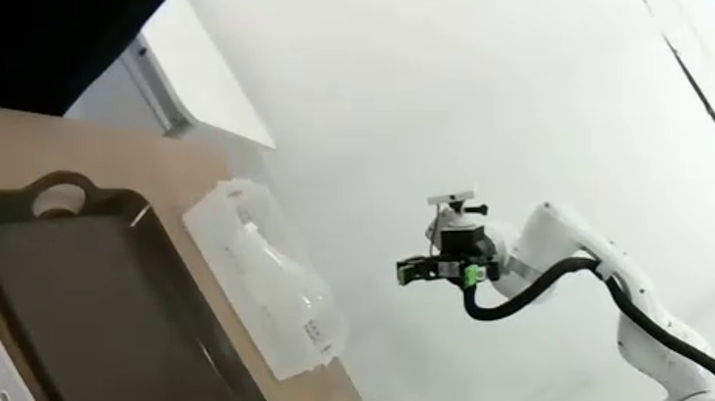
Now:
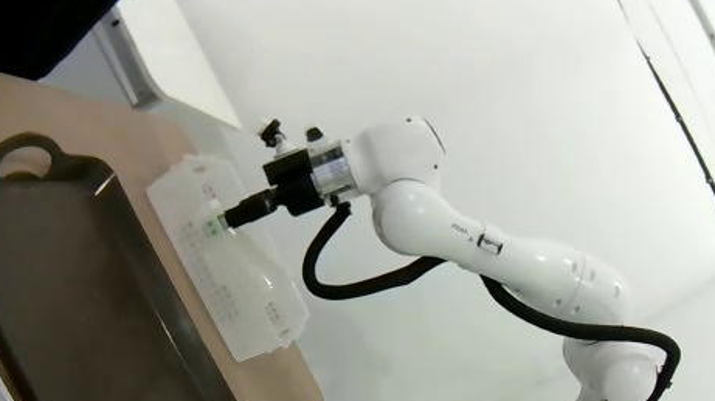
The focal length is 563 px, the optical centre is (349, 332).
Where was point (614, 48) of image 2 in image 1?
[640, 44]
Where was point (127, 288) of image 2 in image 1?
[166, 316]
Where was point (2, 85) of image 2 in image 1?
[31, 125]
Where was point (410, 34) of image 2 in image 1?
[436, 44]
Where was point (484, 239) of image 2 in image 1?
moved
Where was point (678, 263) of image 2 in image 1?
out of view
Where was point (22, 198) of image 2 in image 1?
[58, 235]
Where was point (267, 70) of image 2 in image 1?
[297, 88]
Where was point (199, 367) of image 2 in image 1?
[240, 389]
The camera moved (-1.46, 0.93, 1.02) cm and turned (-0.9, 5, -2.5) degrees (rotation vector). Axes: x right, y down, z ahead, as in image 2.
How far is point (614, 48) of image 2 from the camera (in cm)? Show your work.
Match in image 1: (640, 44)
Lens distortion: too large to triangulate
Estimated depth ~ 130.3 cm
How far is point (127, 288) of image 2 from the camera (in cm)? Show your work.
Match in image 1: (166, 316)
Lens distortion: too large to triangulate
Estimated depth ~ 54.8 cm
